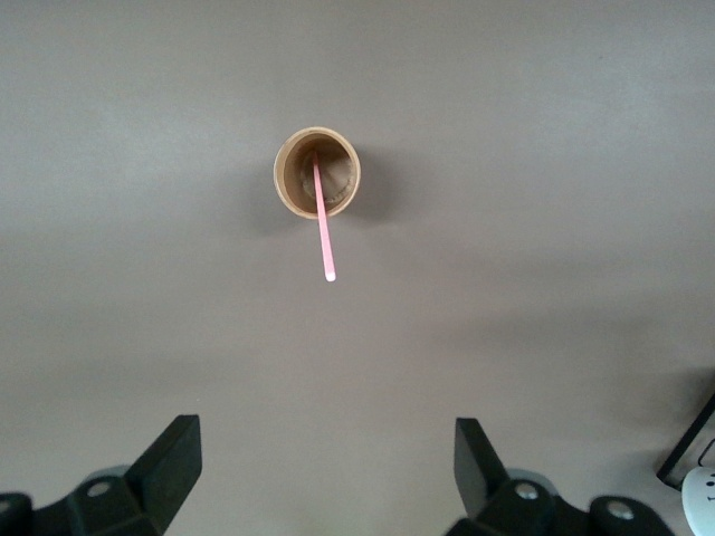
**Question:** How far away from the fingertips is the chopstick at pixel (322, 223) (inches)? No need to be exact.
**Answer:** About 10 inches.

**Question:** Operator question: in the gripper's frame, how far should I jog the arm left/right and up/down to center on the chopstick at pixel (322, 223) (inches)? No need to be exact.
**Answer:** Left 1 inch, then up 3 inches.

